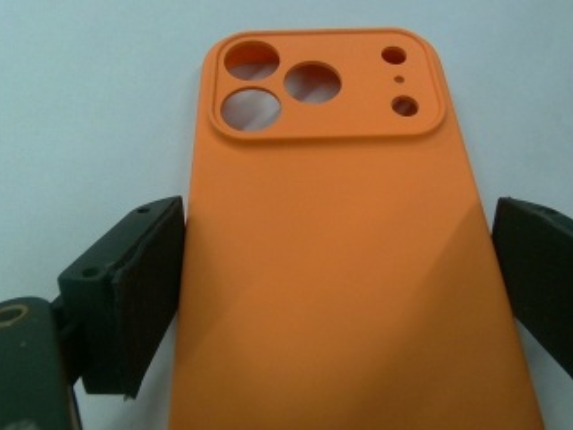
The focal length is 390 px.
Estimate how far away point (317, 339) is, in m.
0.077
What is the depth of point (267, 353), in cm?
7.6
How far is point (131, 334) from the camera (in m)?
0.067
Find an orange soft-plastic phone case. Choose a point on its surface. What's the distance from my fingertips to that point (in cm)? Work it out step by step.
Where the fingertips would meet: pixel (331, 222), depth ≈ 11.2 cm
Orange soft-plastic phone case: pixel (348, 328), depth ≈ 7.8 cm
Ahead = object depth − fingertip depth = 7.8 − 11.2 = -3.4 cm
Right of the fingertips ≈ 0.0 cm
Down from the fingertips ≈ 2.1 cm
Straight-line distance = √(ahead² + right² + down²) = √((-3.4)² + 0.0² + 2.1²) = 4.0 cm
